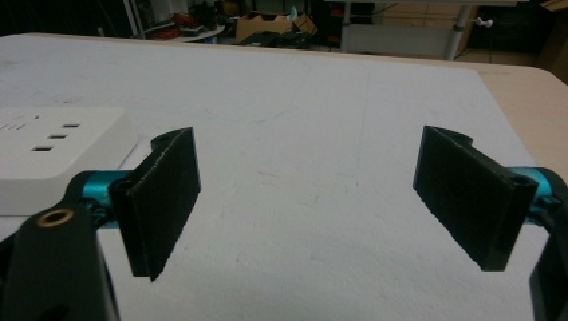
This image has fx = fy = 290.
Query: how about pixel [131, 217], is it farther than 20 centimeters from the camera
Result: nope
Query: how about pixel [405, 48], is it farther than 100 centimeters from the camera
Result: yep
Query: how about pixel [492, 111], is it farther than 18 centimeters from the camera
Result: yep
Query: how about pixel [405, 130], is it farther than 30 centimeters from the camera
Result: nope
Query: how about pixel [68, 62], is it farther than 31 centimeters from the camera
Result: yep
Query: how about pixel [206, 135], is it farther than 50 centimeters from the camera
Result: nope
